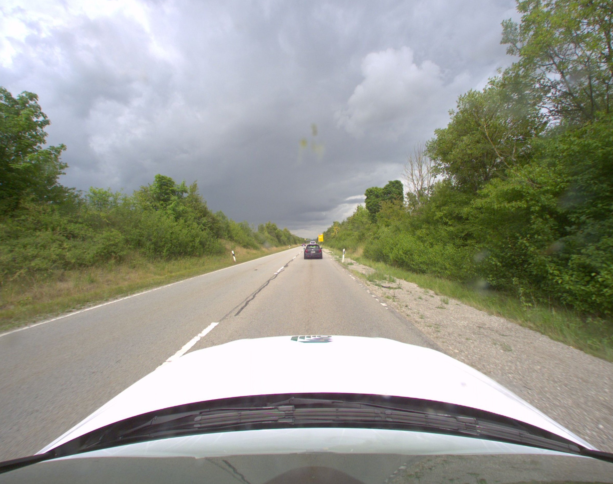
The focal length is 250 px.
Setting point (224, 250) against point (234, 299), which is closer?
point (234, 299)

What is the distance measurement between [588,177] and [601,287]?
8.61 ft

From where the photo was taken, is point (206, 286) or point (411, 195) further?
point (411, 195)

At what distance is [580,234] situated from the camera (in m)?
4.97

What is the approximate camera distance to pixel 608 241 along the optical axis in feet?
14.2

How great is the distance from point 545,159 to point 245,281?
1022 cm

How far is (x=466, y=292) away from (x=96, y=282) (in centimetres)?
1377

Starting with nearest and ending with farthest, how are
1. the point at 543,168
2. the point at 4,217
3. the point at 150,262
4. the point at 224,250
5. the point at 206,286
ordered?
the point at 543,168 < the point at 206,286 < the point at 4,217 < the point at 150,262 < the point at 224,250

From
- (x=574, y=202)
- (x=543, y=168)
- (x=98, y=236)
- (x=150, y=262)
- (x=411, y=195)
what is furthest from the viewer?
(x=411, y=195)

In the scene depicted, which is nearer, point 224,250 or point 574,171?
point 574,171

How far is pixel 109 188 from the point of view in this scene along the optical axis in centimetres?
1715

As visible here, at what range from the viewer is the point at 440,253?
11034 millimetres

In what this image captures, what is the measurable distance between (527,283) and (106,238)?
1725 centimetres

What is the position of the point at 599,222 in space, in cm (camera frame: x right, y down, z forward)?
(582, -38, 493)

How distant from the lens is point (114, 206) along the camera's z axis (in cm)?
1710

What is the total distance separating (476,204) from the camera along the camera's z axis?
294 inches

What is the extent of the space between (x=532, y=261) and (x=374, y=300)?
144 inches

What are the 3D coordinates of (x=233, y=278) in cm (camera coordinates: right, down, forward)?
(-326, 160, 1115)

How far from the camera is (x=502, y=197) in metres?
6.43

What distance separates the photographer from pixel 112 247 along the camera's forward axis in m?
13.0

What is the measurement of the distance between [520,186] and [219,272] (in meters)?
12.7

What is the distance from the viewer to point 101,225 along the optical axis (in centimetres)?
1515

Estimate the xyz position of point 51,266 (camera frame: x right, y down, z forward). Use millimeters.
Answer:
(-9746, 932, 9629)
